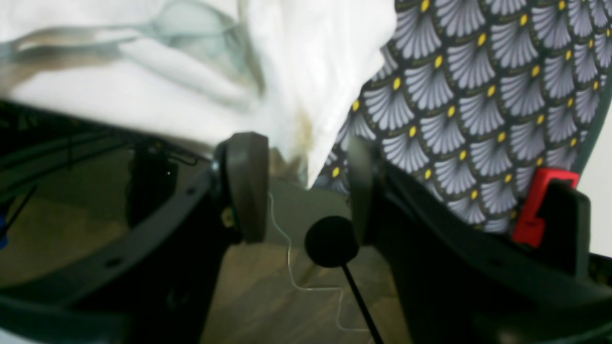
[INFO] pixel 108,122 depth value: 4.8 inches
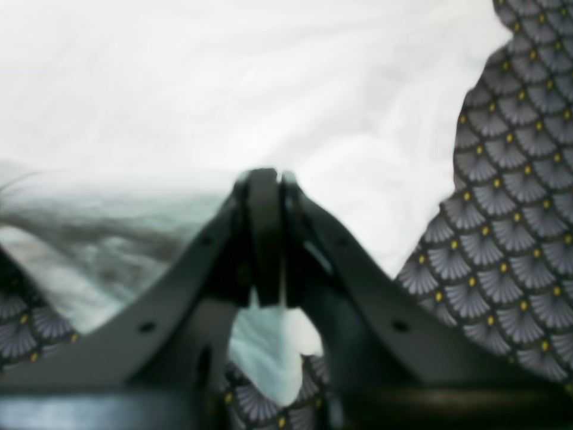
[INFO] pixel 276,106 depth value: 10.2 inches
